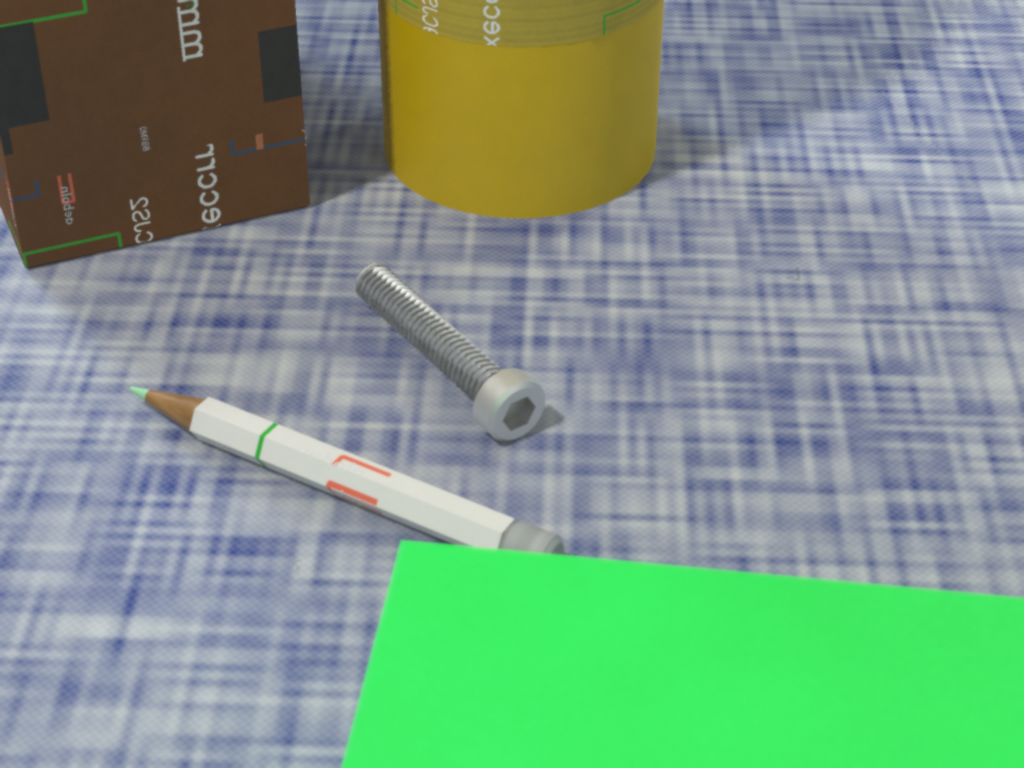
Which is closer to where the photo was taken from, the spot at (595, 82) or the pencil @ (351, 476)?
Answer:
Comparing the spot at (595, 82) and the pencil @ (351, 476), the smaller distance from the camera belongs to the pencil @ (351, 476).
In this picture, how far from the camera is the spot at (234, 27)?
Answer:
The spot at (234, 27) appears at a camera distance of 14.5 in.
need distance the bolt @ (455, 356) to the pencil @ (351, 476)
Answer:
The Euclidean distance from the bolt @ (455, 356) to the pencil @ (351, 476) measures 1.4 in.
